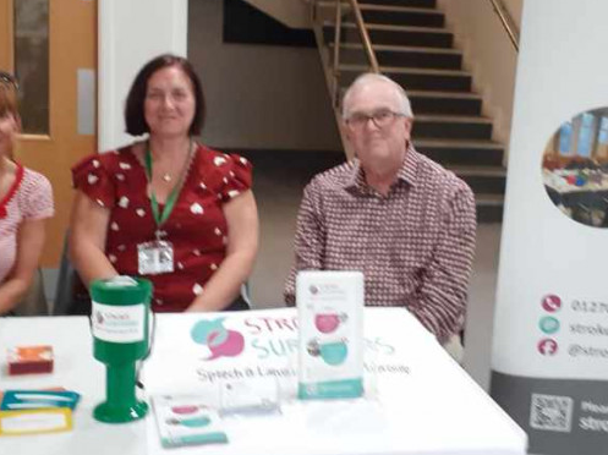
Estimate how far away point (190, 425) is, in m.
1.437
